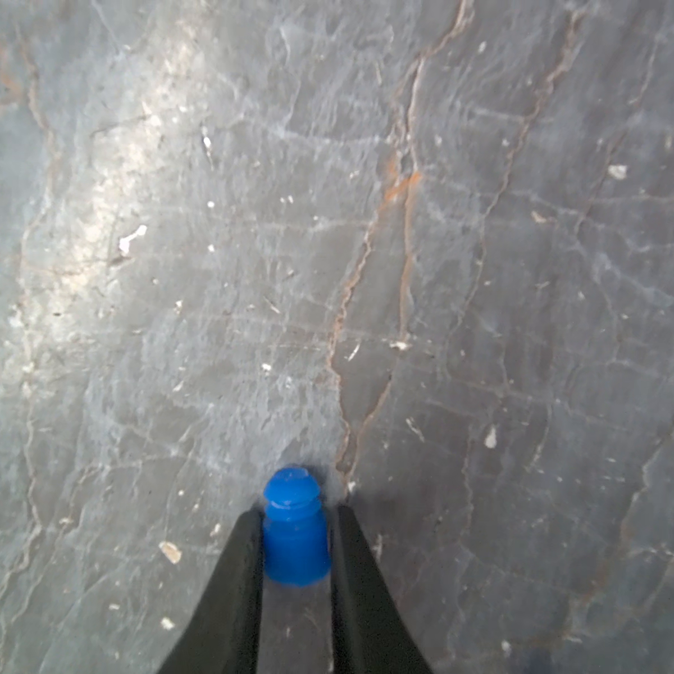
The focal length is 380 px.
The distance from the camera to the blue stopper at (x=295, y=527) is 0.09 m.
